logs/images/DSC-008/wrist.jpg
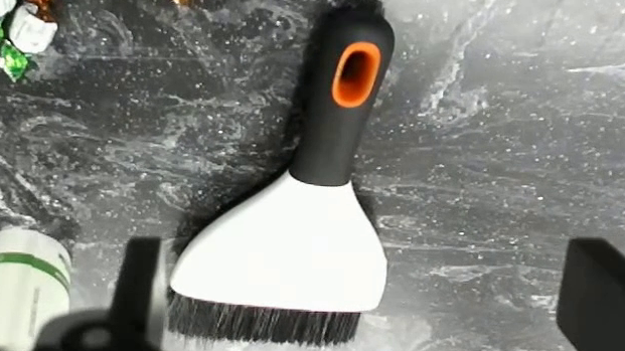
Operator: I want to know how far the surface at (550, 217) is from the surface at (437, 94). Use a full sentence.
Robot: The Euclidean distance from the surface at (550, 217) to the surface at (437, 94) measures 14.5 centimetres.
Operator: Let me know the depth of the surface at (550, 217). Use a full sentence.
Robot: Looking through the camera, the surface at (550, 217) is about 51.7 centimetres away.
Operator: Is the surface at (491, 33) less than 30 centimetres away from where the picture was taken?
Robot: Nope
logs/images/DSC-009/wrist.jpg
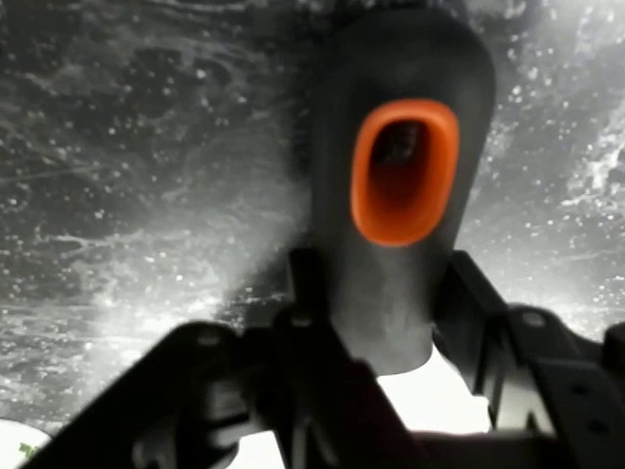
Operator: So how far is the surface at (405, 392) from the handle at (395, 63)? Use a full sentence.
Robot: The estimated distance from the handle at (395, 63) to the surface at (405, 392) is 14.2 centimetres.
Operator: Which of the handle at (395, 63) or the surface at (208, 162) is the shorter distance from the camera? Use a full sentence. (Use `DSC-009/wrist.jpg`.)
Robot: Of the two, the handle at (395, 63) and the surface at (208, 162), the one nearest the camera is the handle at (395, 63).
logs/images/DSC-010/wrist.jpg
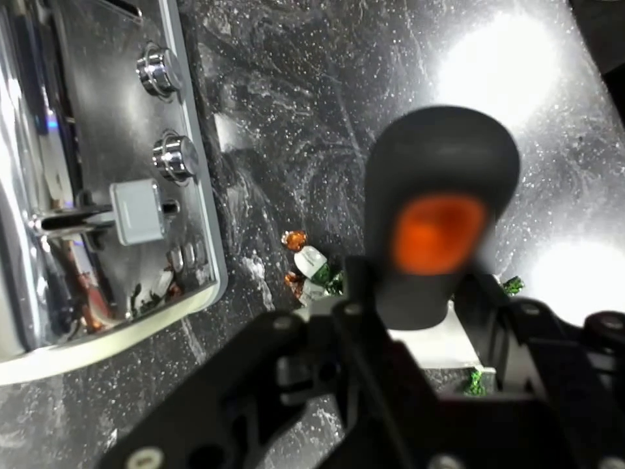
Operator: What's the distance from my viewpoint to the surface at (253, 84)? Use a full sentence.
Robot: Relative to the camera, the surface at (253, 84) sits at a depth of 36.3 centimetres.
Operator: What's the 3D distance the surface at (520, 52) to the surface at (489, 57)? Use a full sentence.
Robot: The surface at (520, 52) and the surface at (489, 57) sit about 2.1 centimetres from each other.
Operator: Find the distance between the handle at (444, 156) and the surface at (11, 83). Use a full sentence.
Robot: The surface at (11, 83) lies at a distance from the handle at (444, 156) of about 21.2 centimetres.
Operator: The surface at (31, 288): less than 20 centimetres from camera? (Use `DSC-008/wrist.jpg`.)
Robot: Nope
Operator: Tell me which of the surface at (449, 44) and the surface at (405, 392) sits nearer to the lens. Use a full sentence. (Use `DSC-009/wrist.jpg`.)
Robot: In the depth comparison of the surface at (449, 44) and the surface at (405, 392), the closer one is the surface at (449, 44).
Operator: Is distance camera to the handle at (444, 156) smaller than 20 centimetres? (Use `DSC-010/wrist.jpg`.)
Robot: Yep
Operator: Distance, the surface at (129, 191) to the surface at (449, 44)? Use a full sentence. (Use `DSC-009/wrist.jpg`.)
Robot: The real-world distance between the surface at (129, 191) and the surface at (449, 44) is approximately 9.3 centimetres.
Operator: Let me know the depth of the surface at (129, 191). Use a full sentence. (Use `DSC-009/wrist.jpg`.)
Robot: The surface at (129, 191) has a depth from the camera of 16.7 centimetres.
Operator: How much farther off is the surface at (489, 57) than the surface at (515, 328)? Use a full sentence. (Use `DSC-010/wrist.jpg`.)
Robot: Relative to the surface at (515, 328), the surface at (489, 57) is further back by 21.9 centimetres.
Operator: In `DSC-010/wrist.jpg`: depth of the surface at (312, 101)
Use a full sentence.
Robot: The distance between the lens and the surface at (312, 101) is 35.8 centimetres.
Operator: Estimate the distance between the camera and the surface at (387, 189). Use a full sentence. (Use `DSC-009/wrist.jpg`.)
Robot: The surface at (387, 189) appears at a camera distance of 13.6 centimetres.
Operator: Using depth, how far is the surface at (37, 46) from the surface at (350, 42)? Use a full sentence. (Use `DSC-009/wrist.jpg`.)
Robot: The distance of the surface at (37, 46) from the surface at (350, 42) is about 6.7 centimetres.
